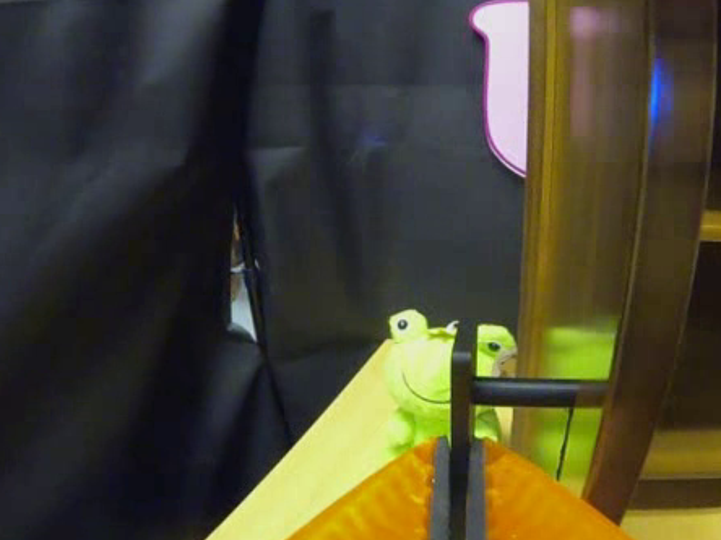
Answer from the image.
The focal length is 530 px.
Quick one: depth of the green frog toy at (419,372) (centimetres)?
About 51.1 centimetres
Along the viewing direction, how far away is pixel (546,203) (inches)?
About 13.0 inches
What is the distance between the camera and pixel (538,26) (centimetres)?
About 28.8 centimetres
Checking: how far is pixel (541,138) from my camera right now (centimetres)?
About 31.3 centimetres
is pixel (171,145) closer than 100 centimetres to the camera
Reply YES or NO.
YES
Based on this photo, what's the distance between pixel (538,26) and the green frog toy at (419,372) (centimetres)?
About 37.5 centimetres
